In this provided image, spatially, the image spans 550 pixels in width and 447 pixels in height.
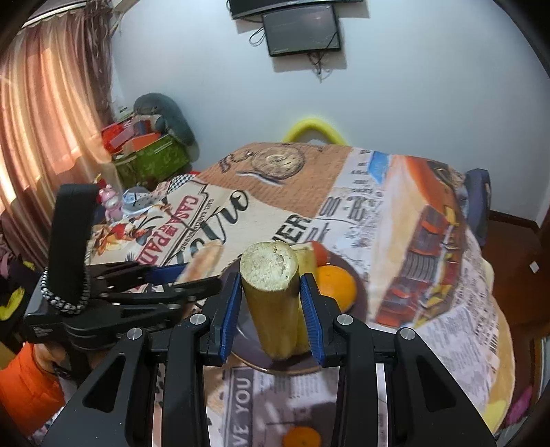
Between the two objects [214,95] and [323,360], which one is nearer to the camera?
[323,360]

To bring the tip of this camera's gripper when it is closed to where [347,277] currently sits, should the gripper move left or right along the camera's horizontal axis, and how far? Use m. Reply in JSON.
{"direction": "right", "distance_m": 0.088}

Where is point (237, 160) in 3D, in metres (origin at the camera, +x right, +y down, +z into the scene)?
(-0.079, -0.171, 0.521)

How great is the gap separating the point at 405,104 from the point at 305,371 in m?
1.261

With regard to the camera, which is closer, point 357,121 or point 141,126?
point 357,121

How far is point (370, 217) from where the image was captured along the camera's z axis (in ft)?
1.106

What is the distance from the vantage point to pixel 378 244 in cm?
29.3

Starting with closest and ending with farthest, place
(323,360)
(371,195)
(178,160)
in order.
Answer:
(323,360), (371,195), (178,160)

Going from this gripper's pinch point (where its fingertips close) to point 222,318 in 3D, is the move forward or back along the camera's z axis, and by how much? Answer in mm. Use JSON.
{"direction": "back", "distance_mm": 51}

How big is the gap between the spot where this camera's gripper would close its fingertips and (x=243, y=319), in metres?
0.138

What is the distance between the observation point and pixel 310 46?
0.767 meters

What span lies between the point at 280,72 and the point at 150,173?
3.471 feet

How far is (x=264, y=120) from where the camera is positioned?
1215mm

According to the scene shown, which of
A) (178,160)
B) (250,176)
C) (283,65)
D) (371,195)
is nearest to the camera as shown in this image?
(371,195)

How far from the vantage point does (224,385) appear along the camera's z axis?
0.182 meters

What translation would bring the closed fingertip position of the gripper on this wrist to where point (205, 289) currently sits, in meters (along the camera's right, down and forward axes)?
(-0.054, 0.016, 0.039)

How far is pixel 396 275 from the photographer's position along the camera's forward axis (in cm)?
24.7

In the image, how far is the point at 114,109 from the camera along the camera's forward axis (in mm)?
1315

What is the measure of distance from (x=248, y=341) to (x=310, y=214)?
0.832ft

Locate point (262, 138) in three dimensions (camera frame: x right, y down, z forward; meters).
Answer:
(-0.042, -0.580, 1.304)

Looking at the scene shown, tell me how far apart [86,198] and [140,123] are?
152.8 centimetres

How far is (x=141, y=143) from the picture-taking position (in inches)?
46.56

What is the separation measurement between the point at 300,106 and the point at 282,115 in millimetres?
131

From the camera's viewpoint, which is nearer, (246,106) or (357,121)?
(357,121)

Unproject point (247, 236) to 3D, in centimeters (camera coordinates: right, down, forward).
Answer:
(-3.7, 1.6, 36.7)

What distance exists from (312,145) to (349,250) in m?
0.357

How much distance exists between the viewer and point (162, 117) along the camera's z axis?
1.236m
